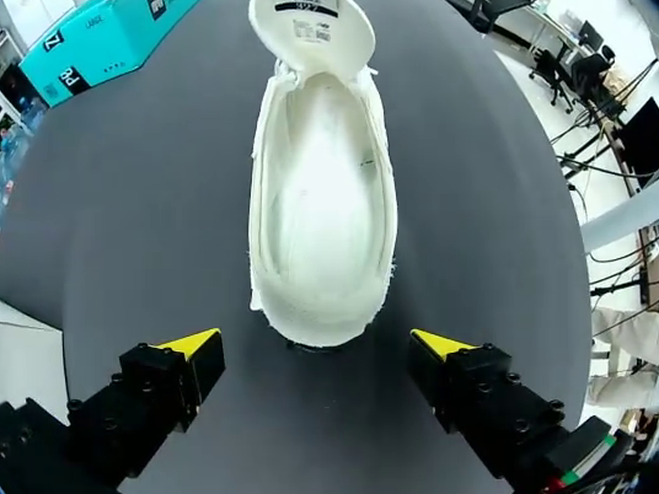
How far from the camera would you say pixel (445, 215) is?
approx. 22.9 centimetres

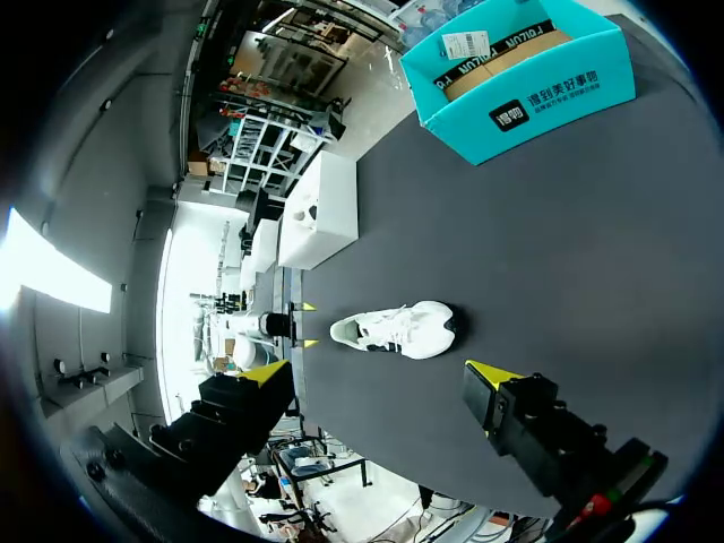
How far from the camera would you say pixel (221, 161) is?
approx. 302.4 centimetres

